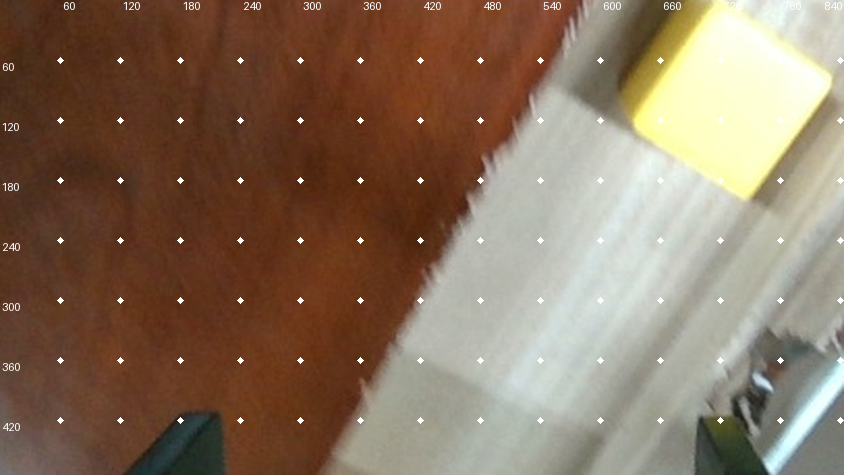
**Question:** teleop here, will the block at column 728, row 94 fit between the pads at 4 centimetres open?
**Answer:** no

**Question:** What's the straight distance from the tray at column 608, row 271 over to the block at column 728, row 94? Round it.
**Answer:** 10 centimetres

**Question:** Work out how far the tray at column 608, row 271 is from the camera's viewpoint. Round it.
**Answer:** 33 centimetres

